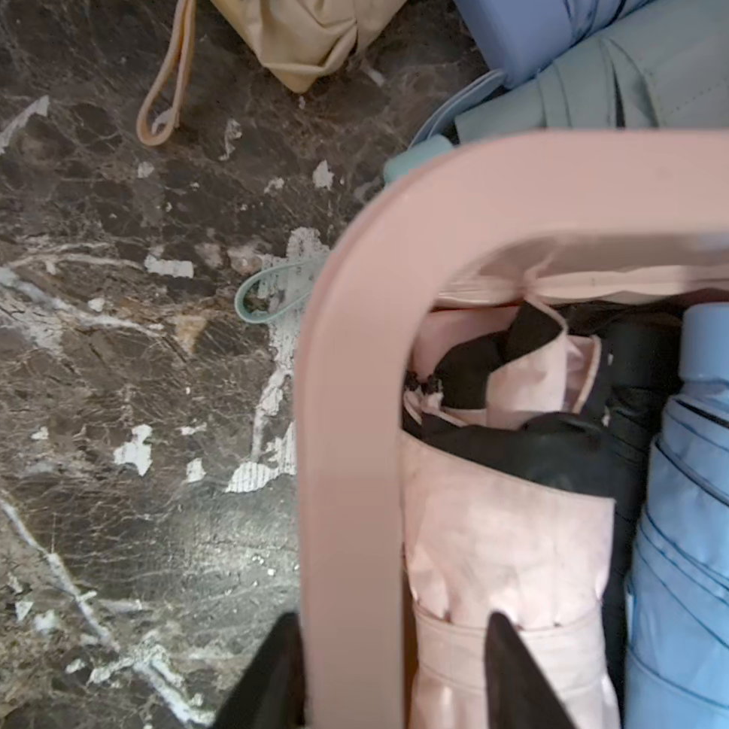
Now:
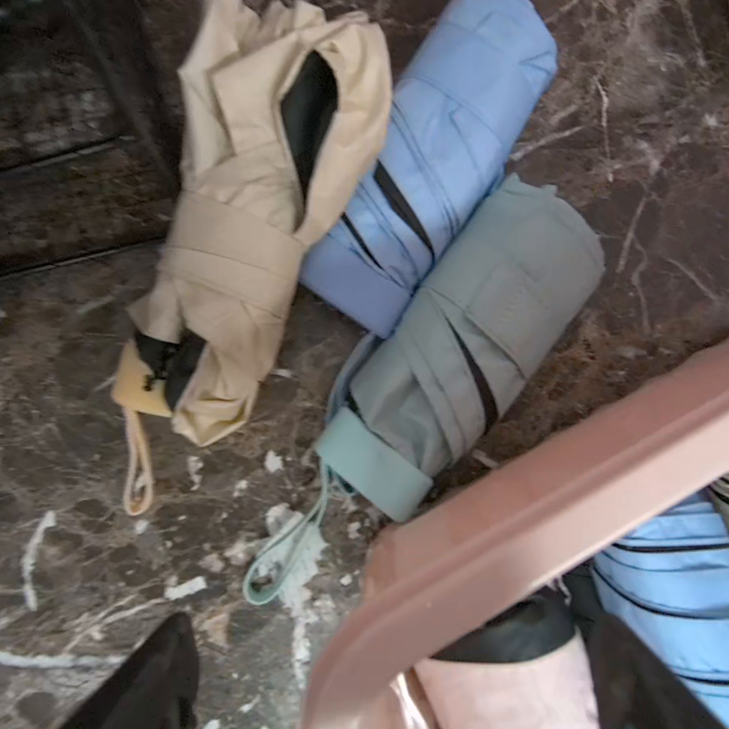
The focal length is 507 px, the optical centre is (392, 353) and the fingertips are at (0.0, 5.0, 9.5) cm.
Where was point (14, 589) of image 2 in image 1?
out of view
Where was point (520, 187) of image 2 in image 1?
out of view
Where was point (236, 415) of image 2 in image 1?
[317, 56]
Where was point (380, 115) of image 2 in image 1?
out of view
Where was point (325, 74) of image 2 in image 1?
out of view
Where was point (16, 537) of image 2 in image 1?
out of view
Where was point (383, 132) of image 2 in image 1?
out of view
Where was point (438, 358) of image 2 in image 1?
[584, 116]
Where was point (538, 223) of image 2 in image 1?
out of view
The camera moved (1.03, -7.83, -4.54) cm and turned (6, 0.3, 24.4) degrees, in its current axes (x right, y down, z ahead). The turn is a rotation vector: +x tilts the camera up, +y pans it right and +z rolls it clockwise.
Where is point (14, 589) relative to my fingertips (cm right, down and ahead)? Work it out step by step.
Same point in image 1: out of view, so can't triangulate
Estimated depth ≈ 23.3 cm
Right of the camera ≈ -17.4 cm
Down from the camera ≈ 10.2 cm
Offset = (right, down, depth) − fingertips = (-17.4, 10.2, 23.3) − (0.0, 5.0, 9.5) = (-17.4, 5.2, 13.8) cm
Between the fingers? no
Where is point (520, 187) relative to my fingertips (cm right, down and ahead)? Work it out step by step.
Same point in image 1: out of view, so can't triangulate
Estimated depth ≈ 23.9 cm
Right of the camera ≈ 6.1 cm
Down from the camera ≈ -7.3 cm
Offset = (right, down, depth) − fingertips = (6.1, -7.3, 23.9) − (0.0, 5.0, 9.5) = (6.1, -12.3, 14.4) cm
Between the fingers? no
